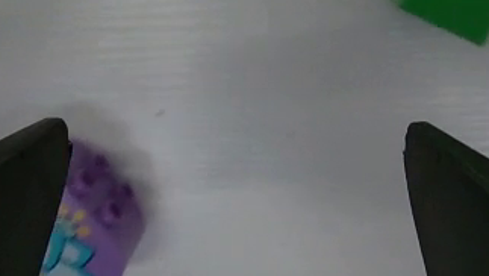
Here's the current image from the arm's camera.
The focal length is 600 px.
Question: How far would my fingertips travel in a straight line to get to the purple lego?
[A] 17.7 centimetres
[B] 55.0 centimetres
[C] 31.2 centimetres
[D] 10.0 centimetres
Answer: D

